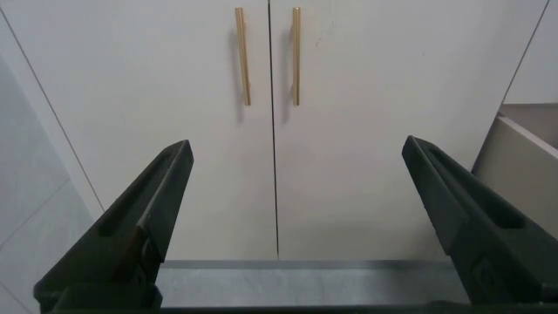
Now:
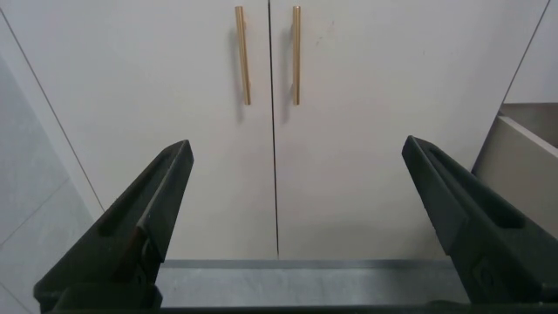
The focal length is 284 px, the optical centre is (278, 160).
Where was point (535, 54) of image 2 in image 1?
[534, 55]
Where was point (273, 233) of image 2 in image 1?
[273, 233]
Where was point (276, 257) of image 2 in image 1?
[276, 258]
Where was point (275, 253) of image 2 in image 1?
[274, 253]
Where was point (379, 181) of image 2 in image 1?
[379, 182]
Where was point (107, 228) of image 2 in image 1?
on the gripper
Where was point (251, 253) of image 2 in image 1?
[251, 253]
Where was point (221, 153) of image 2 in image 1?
[221, 154]
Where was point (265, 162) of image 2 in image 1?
[265, 163]
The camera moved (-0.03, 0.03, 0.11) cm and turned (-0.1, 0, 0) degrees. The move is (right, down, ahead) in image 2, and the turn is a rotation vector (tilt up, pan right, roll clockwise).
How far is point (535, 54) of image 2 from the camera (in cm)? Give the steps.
Match in image 1: (534, 55)
Lens distortion: too large to triangulate
Estimated depth: about 44.4 cm
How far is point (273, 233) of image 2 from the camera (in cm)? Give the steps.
Match in image 1: (273, 233)
Lens distortion: small
With the camera's turn undone = (273, 233) rotated by (0.1, 0, 0) degrees = (273, 232)
Parallax in y = 232 - 233 = -1 px, too small to triangulate
Estimated depth: about 70.8 cm
